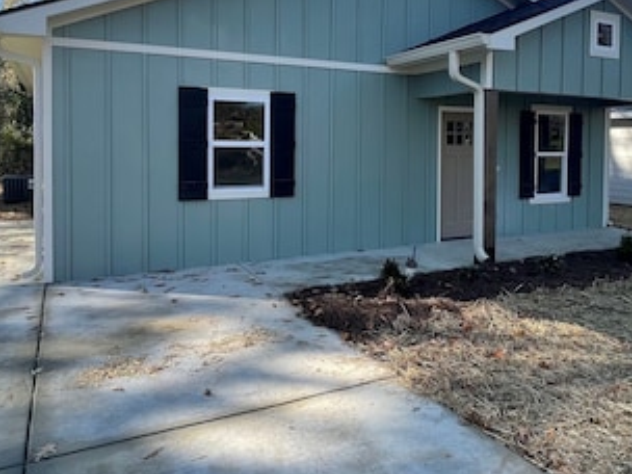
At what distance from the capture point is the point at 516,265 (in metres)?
7.21

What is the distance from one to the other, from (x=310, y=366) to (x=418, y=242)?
488cm

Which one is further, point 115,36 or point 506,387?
point 115,36

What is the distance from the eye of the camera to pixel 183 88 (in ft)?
22.3

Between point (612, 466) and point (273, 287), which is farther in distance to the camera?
point (273, 287)

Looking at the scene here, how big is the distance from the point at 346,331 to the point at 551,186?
639cm

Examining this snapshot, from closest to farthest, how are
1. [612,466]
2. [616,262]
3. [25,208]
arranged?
[612,466] → [616,262] → [25,208]

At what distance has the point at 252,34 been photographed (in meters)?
7.14

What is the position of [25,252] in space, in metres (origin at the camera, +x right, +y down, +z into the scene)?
(-3.96, 0.16, 8.36)

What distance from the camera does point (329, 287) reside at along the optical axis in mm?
6304

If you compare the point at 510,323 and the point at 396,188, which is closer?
the point at 510,323

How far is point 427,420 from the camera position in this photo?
3456mm

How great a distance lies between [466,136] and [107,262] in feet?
18.1

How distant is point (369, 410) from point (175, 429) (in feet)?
3.56

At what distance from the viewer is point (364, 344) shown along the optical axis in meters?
4.75

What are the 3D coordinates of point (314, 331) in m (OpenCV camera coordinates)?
(0.01, 0.75, 5.03)

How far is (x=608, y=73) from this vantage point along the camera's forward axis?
7.68m

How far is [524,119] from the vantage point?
9.28 m

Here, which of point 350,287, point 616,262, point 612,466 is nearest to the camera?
point 612,466

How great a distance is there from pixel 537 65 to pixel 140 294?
537 cm

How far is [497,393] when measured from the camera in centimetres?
378

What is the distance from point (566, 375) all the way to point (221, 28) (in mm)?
5334

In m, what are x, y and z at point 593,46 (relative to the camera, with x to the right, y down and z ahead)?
(3.73, -2.55, 7.45)
